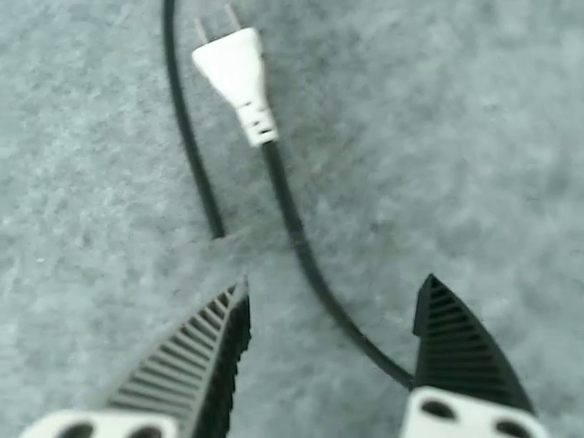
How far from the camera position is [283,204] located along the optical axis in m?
0.154

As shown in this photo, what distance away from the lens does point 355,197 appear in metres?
0.154

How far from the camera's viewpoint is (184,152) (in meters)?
0.161

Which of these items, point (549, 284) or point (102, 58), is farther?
point (102, 58)

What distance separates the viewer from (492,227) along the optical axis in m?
0.149

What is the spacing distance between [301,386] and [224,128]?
0.101 metres

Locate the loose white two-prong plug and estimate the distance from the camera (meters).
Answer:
(233, 68), 0.150 meters

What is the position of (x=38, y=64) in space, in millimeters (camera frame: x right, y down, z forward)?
(-104, -64, 170)

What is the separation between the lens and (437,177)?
15.2 cm

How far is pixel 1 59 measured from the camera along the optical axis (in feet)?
0.562

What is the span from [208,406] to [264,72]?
11.9 centimetres

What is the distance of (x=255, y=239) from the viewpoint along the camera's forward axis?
0.156 metres

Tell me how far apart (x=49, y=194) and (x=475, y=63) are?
17.2 centimetres

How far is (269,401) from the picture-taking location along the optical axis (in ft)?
0.497

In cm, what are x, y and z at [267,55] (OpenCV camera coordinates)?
(-0.9, -6.4, 16.1)
